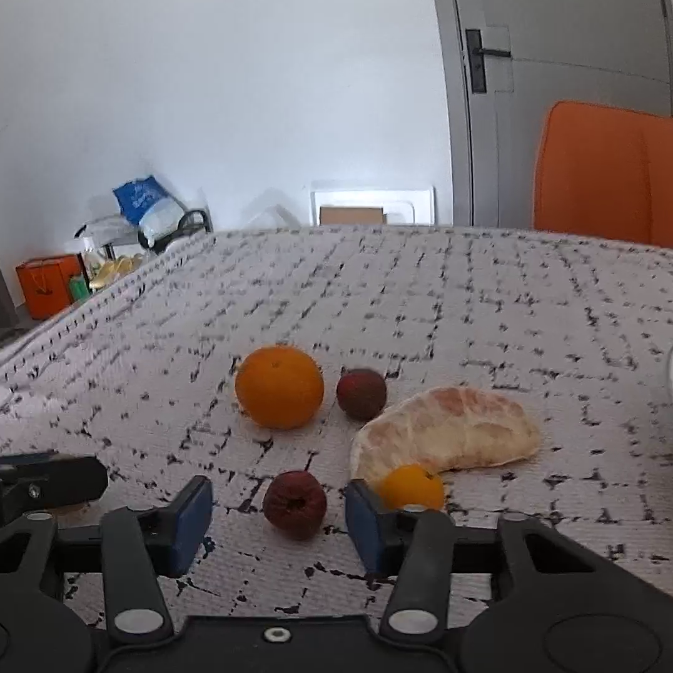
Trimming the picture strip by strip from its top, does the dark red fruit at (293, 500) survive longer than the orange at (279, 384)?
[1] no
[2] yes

[2]

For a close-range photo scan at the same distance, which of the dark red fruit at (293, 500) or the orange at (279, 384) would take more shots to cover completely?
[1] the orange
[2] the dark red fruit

[1]

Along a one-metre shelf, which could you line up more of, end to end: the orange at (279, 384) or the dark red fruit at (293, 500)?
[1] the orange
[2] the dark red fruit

[2]

